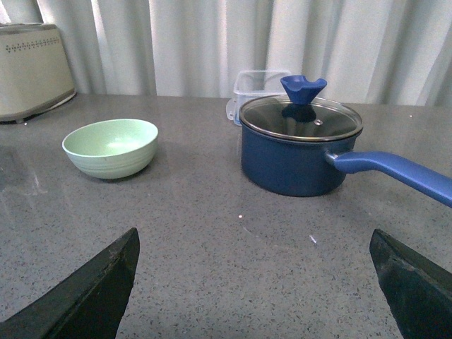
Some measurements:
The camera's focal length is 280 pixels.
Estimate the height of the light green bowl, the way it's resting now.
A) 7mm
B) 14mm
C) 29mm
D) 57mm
D
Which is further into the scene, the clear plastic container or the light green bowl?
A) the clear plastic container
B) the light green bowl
A
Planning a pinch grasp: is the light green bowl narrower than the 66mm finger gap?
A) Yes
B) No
B
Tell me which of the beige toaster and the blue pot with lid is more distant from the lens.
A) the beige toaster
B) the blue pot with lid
A
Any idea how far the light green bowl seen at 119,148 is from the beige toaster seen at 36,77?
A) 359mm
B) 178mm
A
